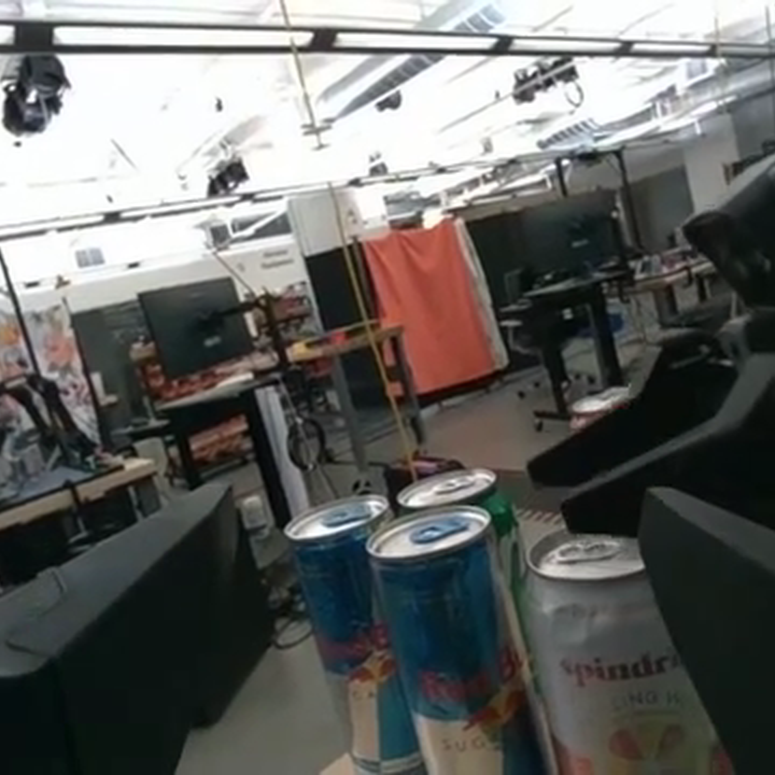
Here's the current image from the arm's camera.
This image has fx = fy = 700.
**Question:** With x set to the blue-and-silver Red Bull can at pixel (x=435, y=567)'s center column, would img[:, :x] contain the white can at pixel (x=625, y=713)'s center?
**Answer:** no

**Question:** If the blue-and-silver Red Bull can at pixel (x=435, y=567) is dragged toward the white can at pixel (x=625, y=713), which side of the blue-and-silver Red Bull can at pixel (x=435, y=567) trails, right or left?
**Answer:** left

**Question:** In a NumPy image array indexed as img[row, col] with row 0 at the top, is the row index of the blue-and-silver Red Bull can at pixel (x=435, y=567) larger than that of the white can at pixel (x=625, y=713)?
**Answer:** no

